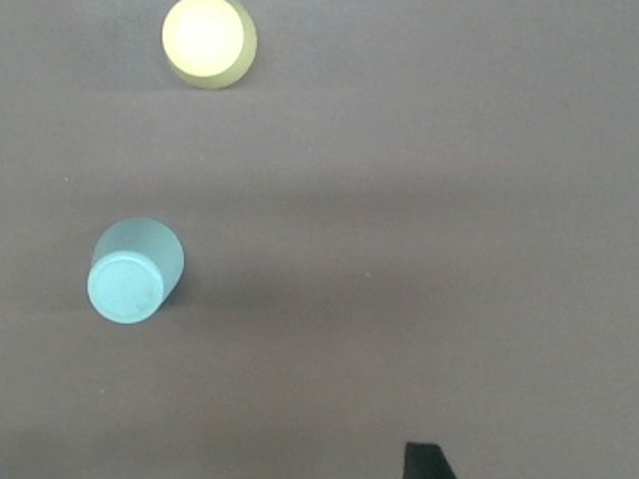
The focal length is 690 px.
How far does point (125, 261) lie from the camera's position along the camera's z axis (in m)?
0.50

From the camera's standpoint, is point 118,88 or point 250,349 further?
point 250,349

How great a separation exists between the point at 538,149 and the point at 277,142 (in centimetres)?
21.7

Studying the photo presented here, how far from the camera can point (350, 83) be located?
564mm

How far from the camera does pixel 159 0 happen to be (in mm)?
534

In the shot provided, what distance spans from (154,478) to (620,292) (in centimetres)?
44.5

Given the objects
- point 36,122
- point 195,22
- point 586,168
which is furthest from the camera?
point 586,168

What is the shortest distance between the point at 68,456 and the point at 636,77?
58.9 centimetres

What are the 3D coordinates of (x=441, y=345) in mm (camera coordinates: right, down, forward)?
(106, 92, 624)

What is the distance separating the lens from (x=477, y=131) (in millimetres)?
583

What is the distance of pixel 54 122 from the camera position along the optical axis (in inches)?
21.56

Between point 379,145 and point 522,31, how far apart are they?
0.15 meters

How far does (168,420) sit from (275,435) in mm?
97

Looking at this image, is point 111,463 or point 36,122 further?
point 111,463

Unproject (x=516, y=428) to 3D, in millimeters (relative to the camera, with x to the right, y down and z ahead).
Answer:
(176, 169, 649)

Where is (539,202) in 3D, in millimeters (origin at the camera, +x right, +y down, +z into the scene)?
(185, -32, 603)

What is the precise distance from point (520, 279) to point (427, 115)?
6.50 inches

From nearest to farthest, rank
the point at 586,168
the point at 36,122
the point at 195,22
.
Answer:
the point at 195,22, the point at 36,122, the point at 586,168

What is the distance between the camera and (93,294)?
503 millimetres

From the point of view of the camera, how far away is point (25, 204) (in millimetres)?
561

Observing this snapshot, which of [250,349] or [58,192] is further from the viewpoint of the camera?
[250,349]

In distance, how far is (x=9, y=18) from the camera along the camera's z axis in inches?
20.66

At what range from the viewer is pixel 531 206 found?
1.976 feet
